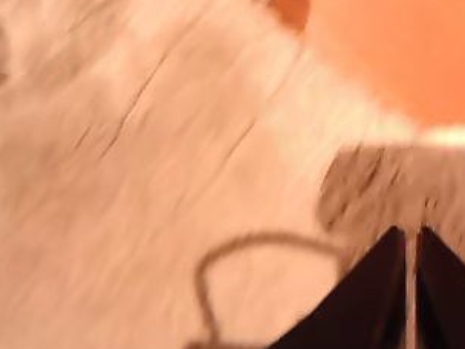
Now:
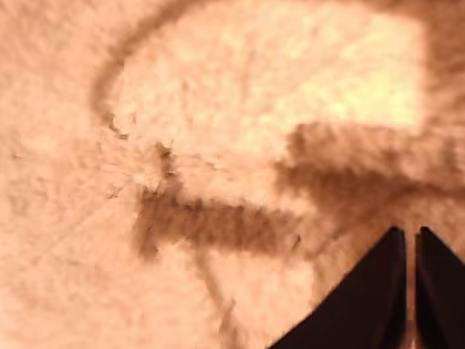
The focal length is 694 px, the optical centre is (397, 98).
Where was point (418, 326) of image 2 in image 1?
on the gripper
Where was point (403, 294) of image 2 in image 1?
on the gripper
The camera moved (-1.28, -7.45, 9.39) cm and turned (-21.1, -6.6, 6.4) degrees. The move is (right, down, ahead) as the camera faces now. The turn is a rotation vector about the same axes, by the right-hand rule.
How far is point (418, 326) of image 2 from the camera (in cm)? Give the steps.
Same point in image 1: it moves with the camera, so can't triangulate
Estimated depth ~ 11.5 cm
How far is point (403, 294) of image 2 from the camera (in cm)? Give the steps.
Same point in image 1: it moves with the camera, so can't triangulate
Estimated depth ~ 11.1 cm
